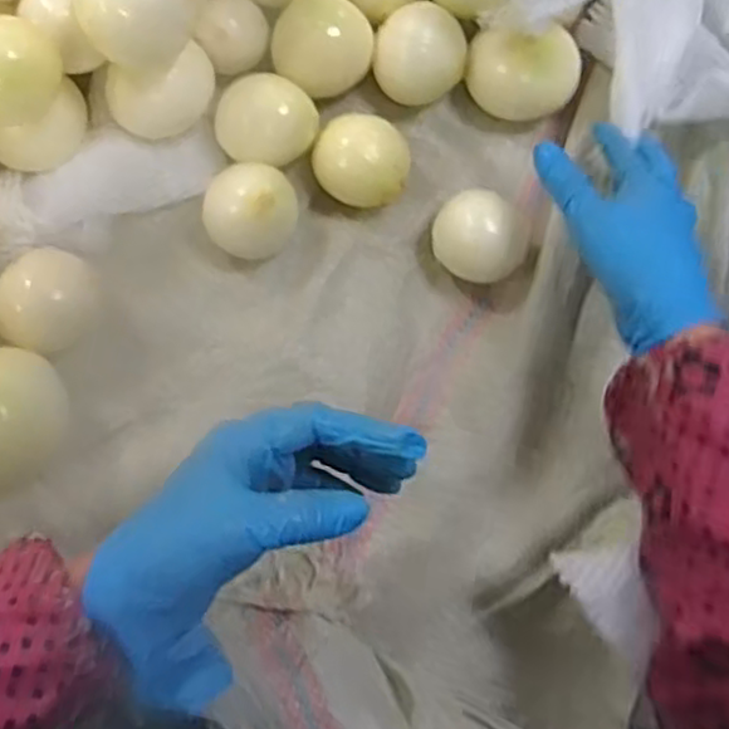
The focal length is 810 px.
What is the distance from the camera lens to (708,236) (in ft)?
1.992

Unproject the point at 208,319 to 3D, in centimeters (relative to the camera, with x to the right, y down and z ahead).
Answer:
(-11.2, -3.3, 56.6)

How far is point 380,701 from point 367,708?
0.42 inches

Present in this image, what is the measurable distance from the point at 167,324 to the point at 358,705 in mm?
255

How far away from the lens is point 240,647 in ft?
1.583

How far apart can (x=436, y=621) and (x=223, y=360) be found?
0.678 ft

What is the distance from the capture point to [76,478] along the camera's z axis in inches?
21.34

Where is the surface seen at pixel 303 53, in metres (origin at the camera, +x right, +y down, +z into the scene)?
(-0.044, -0.226, 0.556)

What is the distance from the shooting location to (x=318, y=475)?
18.24 inches

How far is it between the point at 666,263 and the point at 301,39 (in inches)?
11.24

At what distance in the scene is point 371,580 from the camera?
21.63 inches

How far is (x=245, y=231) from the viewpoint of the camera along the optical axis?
52.7 cm

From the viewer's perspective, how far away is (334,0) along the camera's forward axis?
55.6cm

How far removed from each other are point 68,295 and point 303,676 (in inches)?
10.43

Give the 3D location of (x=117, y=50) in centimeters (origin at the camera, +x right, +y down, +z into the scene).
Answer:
(-16.1, -20.3, 48.1)

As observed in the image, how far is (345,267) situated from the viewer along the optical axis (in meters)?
0.575

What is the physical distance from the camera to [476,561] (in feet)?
1.831
